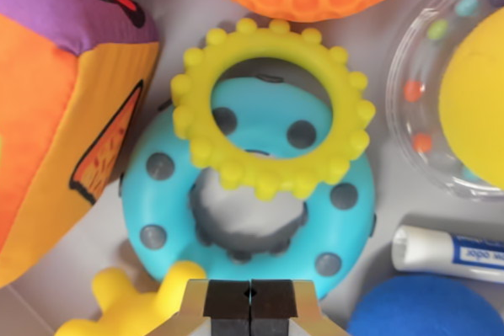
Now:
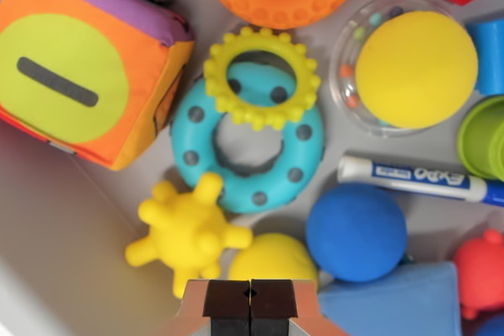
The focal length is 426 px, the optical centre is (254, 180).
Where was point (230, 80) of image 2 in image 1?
[217, 109]
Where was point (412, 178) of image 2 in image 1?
out of view
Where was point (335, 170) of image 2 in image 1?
[389, 245]
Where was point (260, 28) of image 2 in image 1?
[269, 20]
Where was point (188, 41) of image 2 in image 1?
[141, 43]
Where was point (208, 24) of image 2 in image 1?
[184, 13]
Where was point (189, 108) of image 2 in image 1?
[149, 155]
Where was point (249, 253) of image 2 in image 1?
out of view
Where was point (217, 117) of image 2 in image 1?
[194, 172]
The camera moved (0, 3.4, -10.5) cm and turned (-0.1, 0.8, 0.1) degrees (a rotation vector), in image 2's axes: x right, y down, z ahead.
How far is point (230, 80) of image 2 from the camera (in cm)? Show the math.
Match in image 1: (217, 109)
Lens distortion: small
Without the rotation = (217, 109) rotated by (0.1, -0.8, -0.1) degrees = (211, 108)
Shift in y = 108 - 80 = 28 px
Pixels from centre = 108 - 180 = -72 px
Depth = (focal length * move down - pixels from centre * move ahead) / shift = (426 * 3.4 - (-72) * (-10.5)) / 28 = (1448.4 - 756) / 28 = 692.4 / 28 = 24.7 cm
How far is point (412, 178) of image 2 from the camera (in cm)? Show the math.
Match in image 1: out of view, so can't triangulate
Depth ≈ 27.4 cm
